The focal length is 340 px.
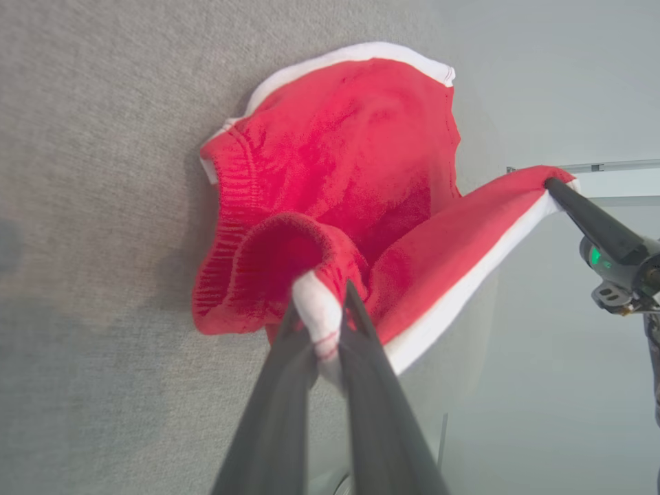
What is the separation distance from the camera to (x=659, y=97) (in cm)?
75.1

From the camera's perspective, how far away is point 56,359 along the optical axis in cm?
11.8

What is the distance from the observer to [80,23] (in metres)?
0.112

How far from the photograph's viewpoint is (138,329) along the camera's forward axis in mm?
140

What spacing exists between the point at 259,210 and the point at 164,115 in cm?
5.4

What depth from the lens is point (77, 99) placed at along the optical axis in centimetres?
11.3

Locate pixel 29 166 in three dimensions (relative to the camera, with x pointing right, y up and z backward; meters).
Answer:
(-0.095, 0.026, -0.105)

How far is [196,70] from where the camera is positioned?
0.488ft

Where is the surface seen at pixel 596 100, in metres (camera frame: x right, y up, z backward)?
(0.647, 0.359, -0.804)

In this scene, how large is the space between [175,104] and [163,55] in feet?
0.062

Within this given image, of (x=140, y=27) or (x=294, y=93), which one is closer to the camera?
(x=140, y=27)

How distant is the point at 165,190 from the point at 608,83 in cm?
101.8

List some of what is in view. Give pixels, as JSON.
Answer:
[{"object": "green light", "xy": [595, 256]}]

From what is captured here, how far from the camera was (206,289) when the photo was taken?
0.470ft

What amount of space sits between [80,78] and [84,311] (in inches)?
3.24

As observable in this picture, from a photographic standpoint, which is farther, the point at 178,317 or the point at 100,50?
the point at 178,317

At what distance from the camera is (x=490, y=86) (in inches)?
33.18

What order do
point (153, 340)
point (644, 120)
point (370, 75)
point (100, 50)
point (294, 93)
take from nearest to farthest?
point (100, 50) → point (153, 340) → point (294, 93) → point (370, 75) → point (644, 120)
